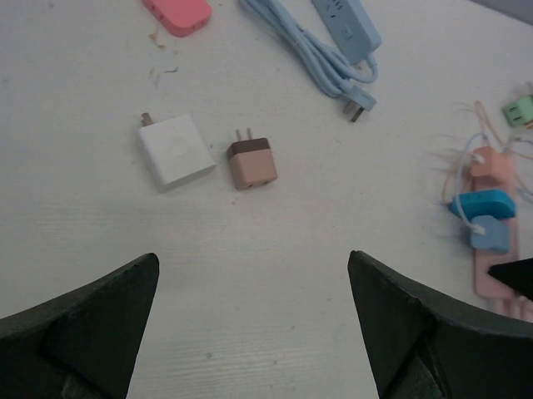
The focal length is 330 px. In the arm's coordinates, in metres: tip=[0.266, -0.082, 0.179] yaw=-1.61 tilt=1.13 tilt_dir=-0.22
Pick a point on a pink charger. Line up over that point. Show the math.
Pink charger: pixel (181, 17)
Where the gripper would land: (193, 271)
Offset right in the picture ≈ -0.031 m
Offset up in the picture ≈ 0.262 m
Picture right, in the arm's axes = (cos(yaw), sin(yaw)) = (cos(-1.61), sin(-1.61)) = (-0.039, -0.999)
Picture up, in the arm's axes = (-sin(yaw), cos(yaw)) = (0.999, -0.039)
Move = offset right × picture right + offset up × picture up = -0.031 × (-0.039, -0.999) + 0.262 × (0.999, -0.039) = (0.263, 0.021) m
Target = tip + move = (0.266, -0.082) + (0.263, 0.021) = (0.529, -0.061) m
Distance to move = √(0.263² + 0.021²) = 0.264 m
Already lined up (within 0.02 m)? 0.264 ≥ 0.02, so no
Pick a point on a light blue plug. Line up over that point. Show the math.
Light blue plug: pixel (495, 240)
Where the gripper would land: (193, 271)
Offset right in the picture ≈ 0.362 m
Offset up in the picture ≈ 0.041 m
Picture right, in the arm's axes = (cos(yaw), sin(yaw)) = (cos(-1.61), sin(-1.61)) = (-0.039, -0.999)
Picture up, in the arm's axes = (-sin(yaw), cos(yaw)) = (0.999, -0.039)
Move = offset right × picture right + offset up × picture up = 0.362 × (-0.039, -0.999) + 0.041 × (0.999, -0.039) = (0.027, -0.363) m
Target = tip + move = (0.266, -0.082) + (0.027, -0.363) = (0.293, -0.445) m
Distance to move = √(0.027² + (-0.363)²) = 0.364 m
Already lined up (within 0.02 m)? 0.364 ≥ 0.02, so no
